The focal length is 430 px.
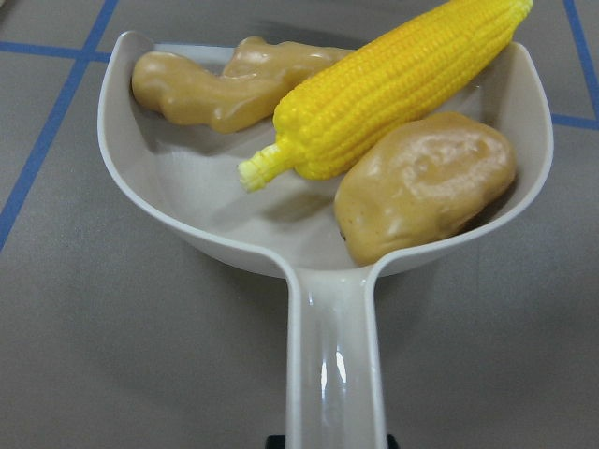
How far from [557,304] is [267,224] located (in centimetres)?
17.9

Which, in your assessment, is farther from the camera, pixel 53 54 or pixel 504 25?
pixel 53 54

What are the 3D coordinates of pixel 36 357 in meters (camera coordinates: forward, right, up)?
(0.223, -0.135, -0.068)

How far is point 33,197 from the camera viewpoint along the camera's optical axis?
0.265 meters

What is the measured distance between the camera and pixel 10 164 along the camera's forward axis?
0.274 metres

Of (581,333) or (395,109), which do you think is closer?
(395,109)

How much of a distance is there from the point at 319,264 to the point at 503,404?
0.124 m

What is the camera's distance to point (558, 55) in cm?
35.9

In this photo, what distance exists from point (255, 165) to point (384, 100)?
0.233 feet

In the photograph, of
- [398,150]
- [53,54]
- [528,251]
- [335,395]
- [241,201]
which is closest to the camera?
[335,395]

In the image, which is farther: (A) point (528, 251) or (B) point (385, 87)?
(A) point (528, 251)

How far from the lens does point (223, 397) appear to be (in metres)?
0.221

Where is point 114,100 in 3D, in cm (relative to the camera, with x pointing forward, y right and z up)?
(21.1, -9.0, 6.1)

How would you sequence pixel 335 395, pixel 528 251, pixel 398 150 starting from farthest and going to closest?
pixel 528 251 > pixel 398 150 > pixel 335 395

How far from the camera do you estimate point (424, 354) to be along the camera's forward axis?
238mm

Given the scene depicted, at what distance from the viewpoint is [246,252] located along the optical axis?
156 millimetres

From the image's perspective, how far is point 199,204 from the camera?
0.736 feet

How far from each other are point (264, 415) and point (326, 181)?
0.124 metres

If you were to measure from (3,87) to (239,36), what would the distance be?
0.564 ft

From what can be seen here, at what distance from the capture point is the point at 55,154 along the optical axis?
280mm

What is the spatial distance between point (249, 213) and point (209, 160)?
39 millimetres

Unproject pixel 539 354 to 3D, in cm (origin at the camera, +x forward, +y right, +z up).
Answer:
(24.2, 13.4, -7.2)

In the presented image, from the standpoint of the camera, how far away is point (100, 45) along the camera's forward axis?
1.071ft
